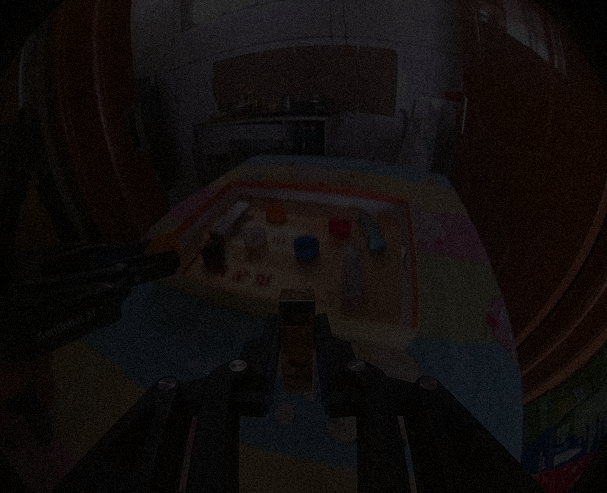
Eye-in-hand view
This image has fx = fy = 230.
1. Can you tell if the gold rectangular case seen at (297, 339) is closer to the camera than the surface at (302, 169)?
Yep.
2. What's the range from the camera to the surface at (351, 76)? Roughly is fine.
154 cm.
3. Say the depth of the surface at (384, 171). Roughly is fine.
50 cm.
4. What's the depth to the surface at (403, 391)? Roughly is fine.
7 cm.
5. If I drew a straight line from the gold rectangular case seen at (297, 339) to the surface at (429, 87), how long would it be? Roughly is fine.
229 cm.
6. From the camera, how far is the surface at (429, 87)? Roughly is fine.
138 cm.
